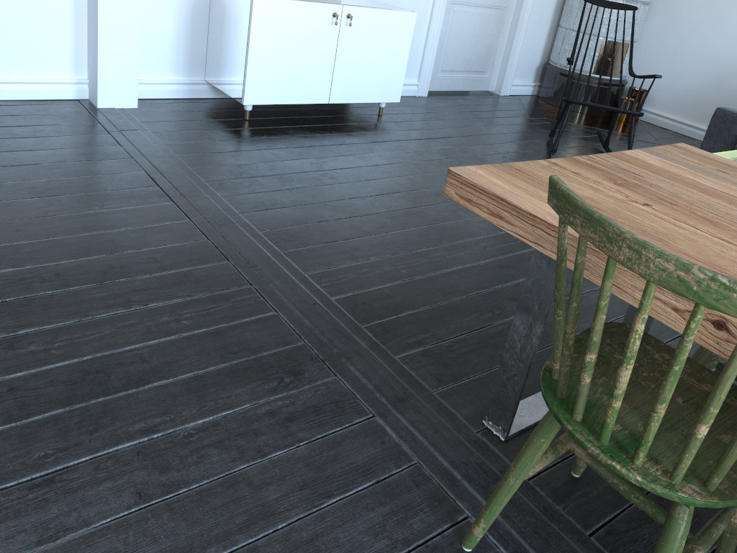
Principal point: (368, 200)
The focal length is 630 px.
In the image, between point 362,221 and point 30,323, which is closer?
point 30,323

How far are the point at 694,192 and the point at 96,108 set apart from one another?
3.13m

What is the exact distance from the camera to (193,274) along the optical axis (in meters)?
2.13

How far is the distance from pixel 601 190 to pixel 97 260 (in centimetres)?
161

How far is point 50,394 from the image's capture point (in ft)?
5.01

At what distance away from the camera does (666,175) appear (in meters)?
1.60

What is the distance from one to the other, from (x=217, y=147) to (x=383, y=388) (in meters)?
1.95

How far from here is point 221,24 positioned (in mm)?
3809

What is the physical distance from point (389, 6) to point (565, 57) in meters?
2.95

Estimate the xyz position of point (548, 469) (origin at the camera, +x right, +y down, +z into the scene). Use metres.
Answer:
(0.45, 0.67, 1.58)

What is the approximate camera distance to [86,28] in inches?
140

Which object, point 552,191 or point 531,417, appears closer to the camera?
point 552,191

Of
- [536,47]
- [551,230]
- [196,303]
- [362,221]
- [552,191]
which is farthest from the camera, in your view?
[536,47]

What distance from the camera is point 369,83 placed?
4195 mm

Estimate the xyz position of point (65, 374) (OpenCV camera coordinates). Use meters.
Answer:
(-0.77, 0.44, 1.60)

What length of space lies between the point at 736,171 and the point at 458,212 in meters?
1.44

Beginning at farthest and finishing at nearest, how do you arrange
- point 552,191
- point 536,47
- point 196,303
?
point 536,47 > point 196,303 > point 552,191

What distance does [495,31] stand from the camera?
5.60 meters

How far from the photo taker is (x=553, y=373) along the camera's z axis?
117cm

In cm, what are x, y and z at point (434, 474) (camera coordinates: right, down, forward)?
(16, 65, 150)

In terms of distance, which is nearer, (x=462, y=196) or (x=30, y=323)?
(x=462, y=196)

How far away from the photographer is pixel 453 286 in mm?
2360

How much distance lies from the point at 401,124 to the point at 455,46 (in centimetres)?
139
